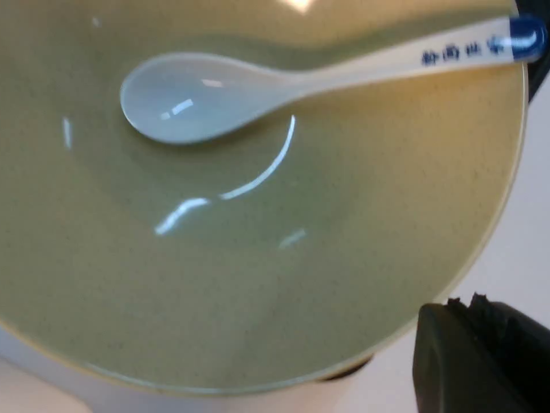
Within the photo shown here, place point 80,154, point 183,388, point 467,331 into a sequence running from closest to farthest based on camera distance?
point 467,331 < point 183,388 < point 80,154

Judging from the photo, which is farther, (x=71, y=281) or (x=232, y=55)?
(x=232, y=55)

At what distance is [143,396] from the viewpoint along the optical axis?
260mm

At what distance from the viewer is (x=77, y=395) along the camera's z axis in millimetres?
253

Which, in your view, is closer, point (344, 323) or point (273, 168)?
point (344, 323)

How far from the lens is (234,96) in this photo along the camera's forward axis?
0.796 ft

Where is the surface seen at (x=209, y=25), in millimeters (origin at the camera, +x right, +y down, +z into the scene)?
(-31, -87, 249)

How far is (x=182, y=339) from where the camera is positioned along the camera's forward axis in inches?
7.61

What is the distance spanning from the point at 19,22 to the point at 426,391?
20.2 centimetres

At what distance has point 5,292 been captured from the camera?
17.3 centimetres

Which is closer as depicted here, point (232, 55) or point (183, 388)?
point (183, 388)

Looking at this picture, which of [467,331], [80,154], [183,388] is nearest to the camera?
[467,331]

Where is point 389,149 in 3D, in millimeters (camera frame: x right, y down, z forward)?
(51, -25, 229)

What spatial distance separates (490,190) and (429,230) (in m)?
0.027

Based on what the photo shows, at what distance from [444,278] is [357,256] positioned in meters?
0.036

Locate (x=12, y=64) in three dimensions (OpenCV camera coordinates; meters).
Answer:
(-0.105, -0.057, 0.207)

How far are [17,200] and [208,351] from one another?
0.092 metres

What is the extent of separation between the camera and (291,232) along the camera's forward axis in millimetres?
234

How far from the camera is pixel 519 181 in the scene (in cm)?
29.6

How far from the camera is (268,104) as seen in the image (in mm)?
242

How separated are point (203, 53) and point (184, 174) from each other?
0.059 meters

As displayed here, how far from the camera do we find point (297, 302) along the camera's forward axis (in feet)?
0.687

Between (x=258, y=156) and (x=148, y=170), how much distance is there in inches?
2.08
